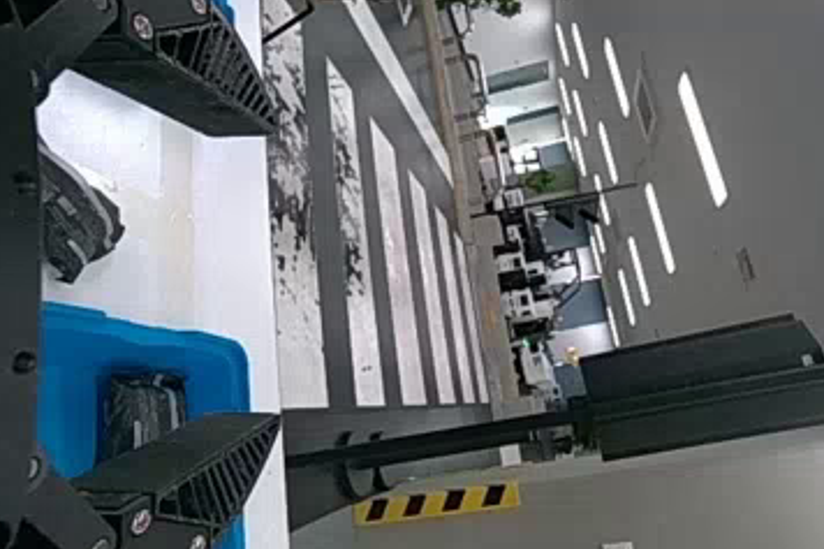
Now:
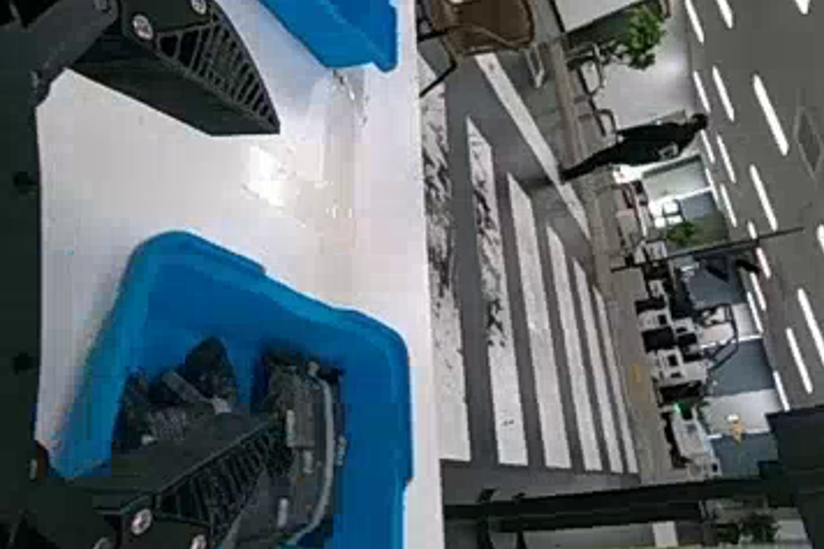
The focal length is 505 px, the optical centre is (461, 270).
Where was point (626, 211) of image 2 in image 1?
[488, 158]
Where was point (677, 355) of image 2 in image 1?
[528, 295]
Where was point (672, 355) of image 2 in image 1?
[524, 295]
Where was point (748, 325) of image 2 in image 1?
[590, 266]
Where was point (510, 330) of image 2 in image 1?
[369, 278]
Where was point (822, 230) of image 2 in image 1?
[650, 187]
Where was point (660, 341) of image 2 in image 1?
[514, 283]
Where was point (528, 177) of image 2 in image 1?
[392, 121]
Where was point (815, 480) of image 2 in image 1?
[609, 409]
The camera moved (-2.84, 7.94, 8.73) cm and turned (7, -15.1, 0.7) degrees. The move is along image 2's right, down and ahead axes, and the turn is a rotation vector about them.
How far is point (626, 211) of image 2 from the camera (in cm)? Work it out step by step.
In image 1: (488, 158)
Lens distortion: small
With the camera's turn undone = (488, 158) rotated by (-7, 15.1, -0.7) degrees = (624, 217)
Disparity in y = 217 − 211 = 6 px, too small to triangulate
Estimated depth ≈ 785.1 cm
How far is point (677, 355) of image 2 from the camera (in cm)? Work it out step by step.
In image 1: (528, 295)
Lens distortion: small
With the camera's turn undone = (528, 295) rotated by (-7, 15.1, -0.7) degrees = (675, 360)
Disparity in y = 360 − 355 = 5 px, too small to triangulate
Estimated depth ≈ 903.3 cm
